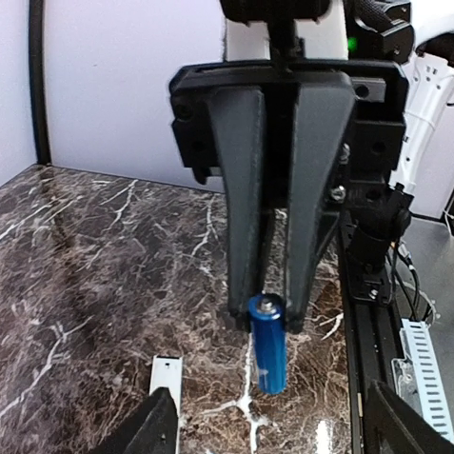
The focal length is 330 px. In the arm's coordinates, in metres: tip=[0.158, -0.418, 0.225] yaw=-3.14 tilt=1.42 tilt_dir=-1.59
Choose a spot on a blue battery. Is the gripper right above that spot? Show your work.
Blue battery: pixel (266, 328)
Spot straight below the gripper: below the image
Offset right in the image: about -0.006 m
Offset up in the image: about 0.010 m
Image right, in the arm's axes = (cos(yaw), sin(yaw)) = (cos(-3.14), sin(-3.14)) = (-1.000, -0.002)
Image up, in the arm's axes = (-sin(yaw), cos(yaw)) = (0.002, -1.000)
Move = offset right * image right + offset up * image up = -0.006 * (-1.000, -0.002) + 0.010 * (0.002, -1.000) = (0.006, -0.010) m
Target = tip + move = (0.158, -0.418) + (0.006, -0.010) = (0.164, -0.428) m
Distance to move = sqrt(0.006^2 + (-0.010)^2) = 0.012 m
Lined up (within 0.02 m)? 0.012 < 0.02, so yes
